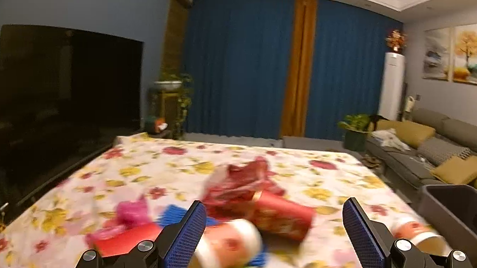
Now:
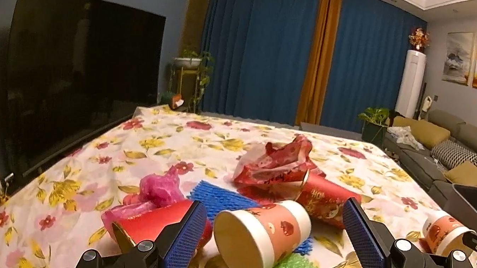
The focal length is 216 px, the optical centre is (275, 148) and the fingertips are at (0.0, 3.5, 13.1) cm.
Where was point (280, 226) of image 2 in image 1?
[226, 243]
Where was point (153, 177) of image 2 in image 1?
[125, 204]
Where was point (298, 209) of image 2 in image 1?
[247, 226]
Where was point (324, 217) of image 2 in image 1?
[277, 231]
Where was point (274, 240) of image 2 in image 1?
[220, 255]
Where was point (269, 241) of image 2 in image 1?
[214, 257]
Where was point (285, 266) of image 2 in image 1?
out of view
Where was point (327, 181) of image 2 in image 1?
[280, 198]
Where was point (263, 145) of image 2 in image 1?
[225, 167]
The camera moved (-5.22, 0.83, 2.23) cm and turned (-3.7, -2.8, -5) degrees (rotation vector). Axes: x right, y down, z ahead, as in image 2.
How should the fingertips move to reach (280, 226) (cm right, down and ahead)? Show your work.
In image 1: (226, 243)
Lens distortion: too large to triangulate
Estimated depth ≈ 18.3 cm
Right of the camera ≈ 0.4 cm
Down from the camera ≈ 7.0 cm
From the fingertips = (right, down, depth) − fingertips = (0.4, 7.0, 18.3) − (0.0, 3.5, 13.1) = (0.4, 3.5, 5.2) cm
Between the fingers? no
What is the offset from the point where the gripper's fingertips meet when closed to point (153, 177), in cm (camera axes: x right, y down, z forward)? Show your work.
In image 1: (125, 204)
Lens distortion: too large to triangulate
Estimated depth ≈ 21.9 cm
Right of the camera ≈ -14.2 cm
Down from the camera ≈ 3.4 cm
From the fingertips = (right, down, depth) − fingertips = (-14.2, 3.4, 21.9) − (0.0, 3.5, 13.1) = (-14.2, -0.1, 8.8) cm
Between the fingers? no
